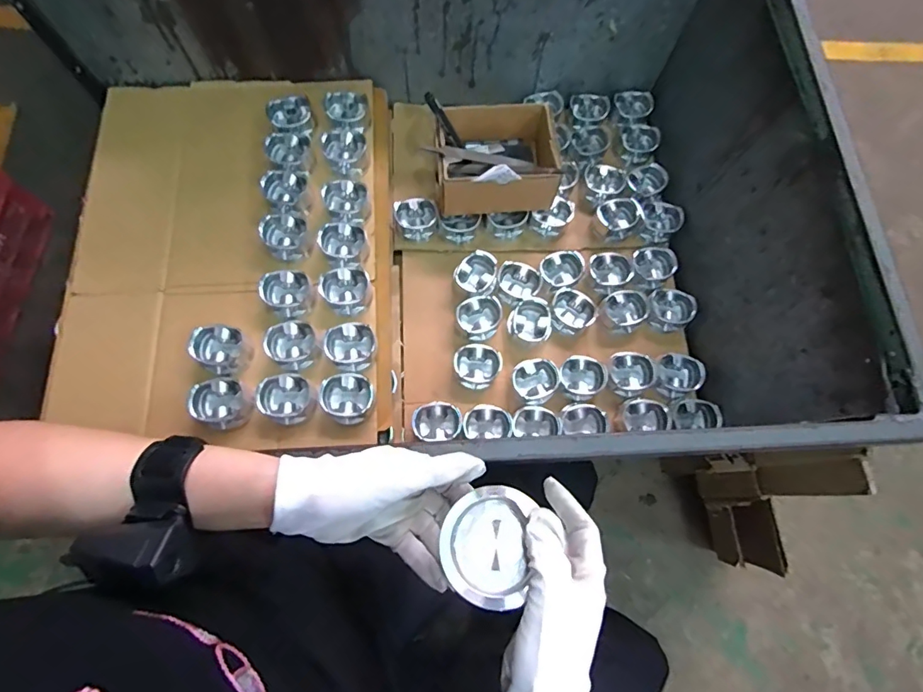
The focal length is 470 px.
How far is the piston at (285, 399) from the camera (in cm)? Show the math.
Edge pixels: (254, 399), (315, 399)
Physical span ≈ 8.9 cm
Span in pixels = 315 − 254 = 61 px
Depth = focal length × physical span / span in pixels = 470 × 8.9 / 61 = 68.6 cm
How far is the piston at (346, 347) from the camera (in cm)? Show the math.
Edge pixels: (322, 347), (376, 347)
Physical span ≈ 8.3 cm
Span in pixels = 376 − 322 = 54 px
Depth = focal length × physical span / span in pixels = 470 × 8.3 / 54 = 72.2 cm
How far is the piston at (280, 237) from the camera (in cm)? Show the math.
Edge pixels: (259, 237), (308, 237)
Physical span ≈ 7.9 cm
Span in pixels = 308 − 259 = 49 px
Depth = focal length × physical span / span in pixels = 470 × 7.9 / 49 = 75.8 cm
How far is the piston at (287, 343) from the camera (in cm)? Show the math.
Edge pixels: (262, 347), (318, 347)
Physical span ≈ 8.5 cm
Span in pixels = 318 − 262 = 56 px
Depth = focal length × physical span / span in pixels = 470 × 8.5 / 56 = 71.3 cm
